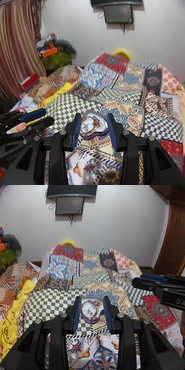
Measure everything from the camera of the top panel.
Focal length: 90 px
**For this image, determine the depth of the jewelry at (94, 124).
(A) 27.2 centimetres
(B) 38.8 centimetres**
(A) 27.2 centimetres

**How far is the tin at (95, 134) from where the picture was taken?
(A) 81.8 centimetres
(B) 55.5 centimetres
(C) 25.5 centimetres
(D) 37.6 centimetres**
(C) 25.5 centimetres

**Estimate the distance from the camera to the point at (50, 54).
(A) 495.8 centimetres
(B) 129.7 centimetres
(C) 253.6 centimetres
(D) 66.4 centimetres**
(B) 129.7 centimetres

